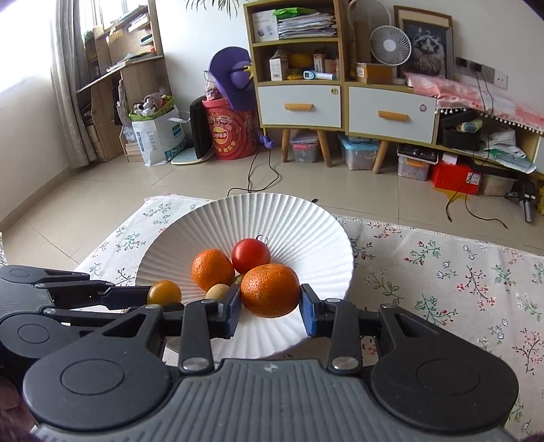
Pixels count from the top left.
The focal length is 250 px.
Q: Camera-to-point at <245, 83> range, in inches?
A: 40.4
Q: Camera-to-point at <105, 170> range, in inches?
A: 62.2
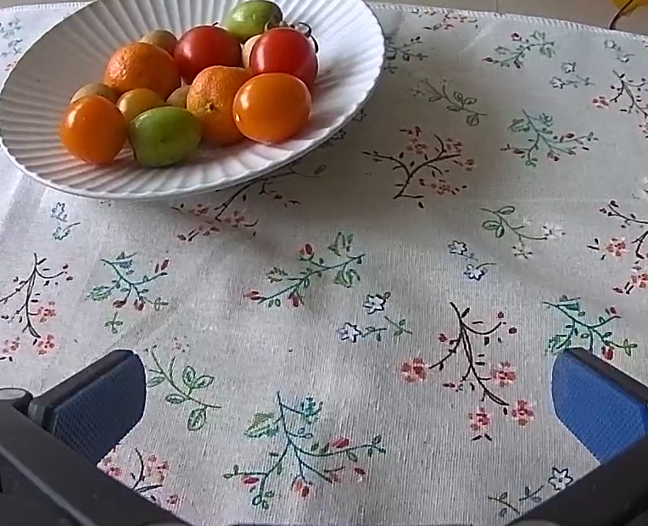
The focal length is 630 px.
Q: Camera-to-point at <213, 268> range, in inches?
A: 10.6
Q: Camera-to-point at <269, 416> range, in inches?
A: 9.0
